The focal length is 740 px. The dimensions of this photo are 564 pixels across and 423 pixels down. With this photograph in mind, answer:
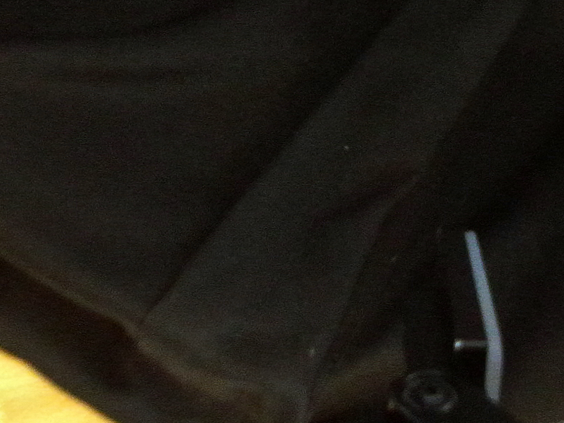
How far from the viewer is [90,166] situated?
21.8 centimetres

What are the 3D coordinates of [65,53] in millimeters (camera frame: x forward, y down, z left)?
(221, -45, 61)

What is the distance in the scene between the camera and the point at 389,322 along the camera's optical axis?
0.672 ft

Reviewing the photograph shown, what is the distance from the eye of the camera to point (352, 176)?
22.3 cm

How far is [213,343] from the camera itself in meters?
0.20

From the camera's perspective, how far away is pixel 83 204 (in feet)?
0.71

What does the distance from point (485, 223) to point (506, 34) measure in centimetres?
6.7

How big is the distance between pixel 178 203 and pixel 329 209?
0.04m

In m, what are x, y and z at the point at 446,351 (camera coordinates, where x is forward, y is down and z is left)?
(0.116, 0.022, -0.026)

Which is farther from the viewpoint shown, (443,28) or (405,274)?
(443,28)

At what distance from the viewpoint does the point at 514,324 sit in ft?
0.70

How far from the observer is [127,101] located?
22.4cm

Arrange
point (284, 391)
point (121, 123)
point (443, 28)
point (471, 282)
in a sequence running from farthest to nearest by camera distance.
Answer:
point (443, 28)
point (121, 123)
point (284, 391)
point (471, 282)

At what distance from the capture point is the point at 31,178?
0.706 ft

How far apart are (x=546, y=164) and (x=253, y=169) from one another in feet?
0.31

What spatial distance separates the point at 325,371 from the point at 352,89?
89 mm

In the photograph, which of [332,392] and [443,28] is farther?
[443,28]

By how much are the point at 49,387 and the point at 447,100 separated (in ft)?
0.56

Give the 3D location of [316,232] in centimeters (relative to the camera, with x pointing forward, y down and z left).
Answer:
(21.7, 0.6, -1.1)

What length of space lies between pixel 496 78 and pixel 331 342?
0.11 meters

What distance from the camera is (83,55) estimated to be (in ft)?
0.73

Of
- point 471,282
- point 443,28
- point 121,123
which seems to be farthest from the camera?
point 443,28

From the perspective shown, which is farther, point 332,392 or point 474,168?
point 474,168
